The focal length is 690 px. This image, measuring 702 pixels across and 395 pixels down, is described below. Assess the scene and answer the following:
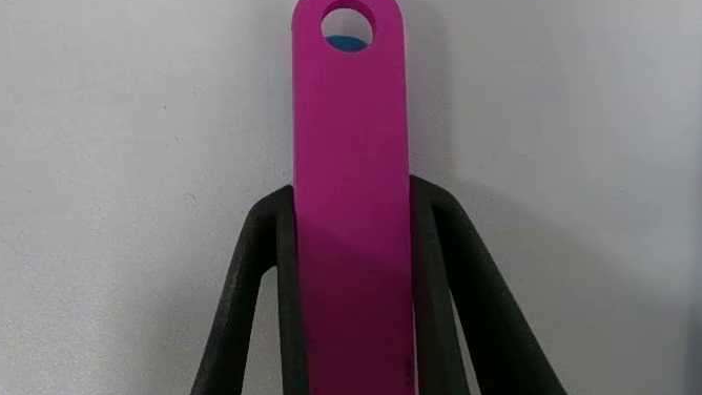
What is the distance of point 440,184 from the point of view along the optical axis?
12.9cm

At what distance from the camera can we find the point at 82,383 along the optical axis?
0.122 metres

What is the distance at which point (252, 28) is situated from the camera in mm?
133

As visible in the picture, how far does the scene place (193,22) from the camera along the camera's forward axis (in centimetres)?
13.3

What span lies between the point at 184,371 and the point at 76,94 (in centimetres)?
5.8

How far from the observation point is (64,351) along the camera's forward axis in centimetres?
12.3

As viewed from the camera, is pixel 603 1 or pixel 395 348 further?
pixel 603 1

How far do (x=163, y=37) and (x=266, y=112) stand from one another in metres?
0.026

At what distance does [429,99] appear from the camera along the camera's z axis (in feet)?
0.432

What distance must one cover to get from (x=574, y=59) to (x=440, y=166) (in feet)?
0.106

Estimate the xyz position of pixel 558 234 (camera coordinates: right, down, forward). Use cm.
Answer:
(3.7, 0.7, 12.8)

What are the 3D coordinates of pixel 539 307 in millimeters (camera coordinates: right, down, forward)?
(34, 20, 126)

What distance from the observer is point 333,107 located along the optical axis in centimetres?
12.0

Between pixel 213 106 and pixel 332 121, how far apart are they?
2.6 centimetres

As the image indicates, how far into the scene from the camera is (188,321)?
4.88 inches

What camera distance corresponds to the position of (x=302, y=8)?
122 millimetres

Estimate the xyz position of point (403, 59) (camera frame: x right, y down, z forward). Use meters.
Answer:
(0.009, -0.024, 0.121)

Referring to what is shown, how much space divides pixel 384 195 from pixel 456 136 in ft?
0.071

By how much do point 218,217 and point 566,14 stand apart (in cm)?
7.6
